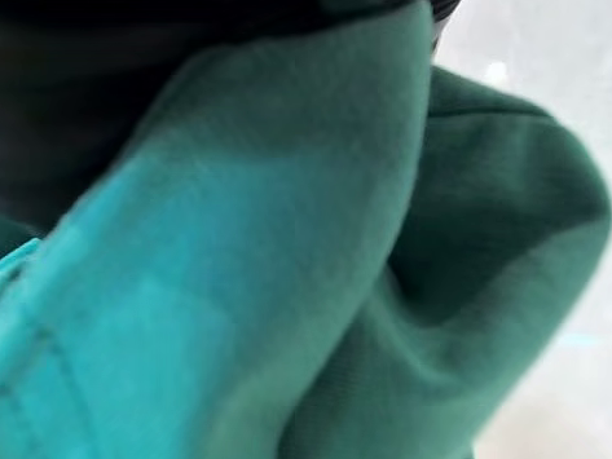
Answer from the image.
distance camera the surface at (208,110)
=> Estimated at 54 mm.
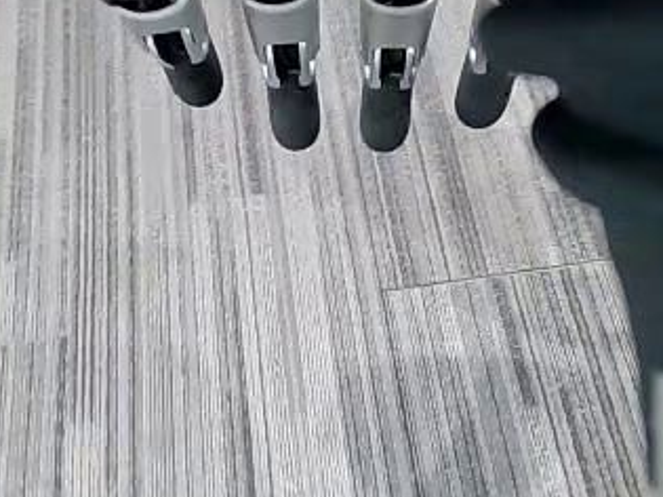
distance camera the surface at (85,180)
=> Estimated at 650 mm.
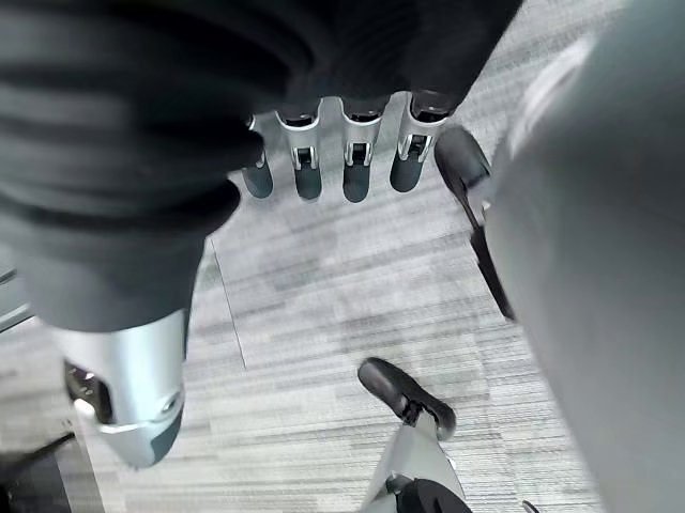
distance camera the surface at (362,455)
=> Estimated at 645 mm.
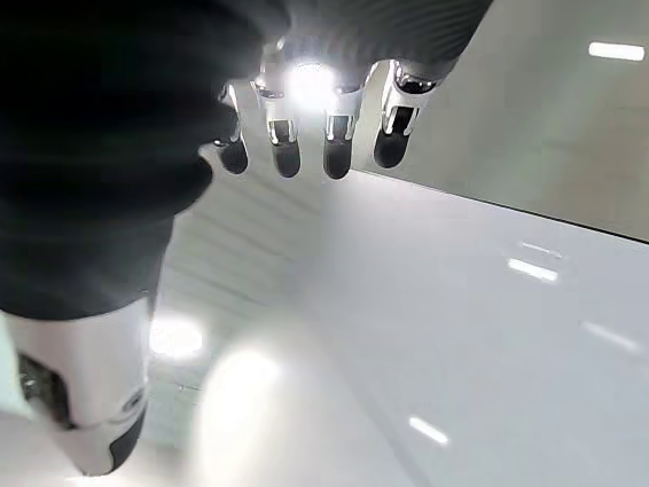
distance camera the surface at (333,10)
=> Estimated at 75 mm.
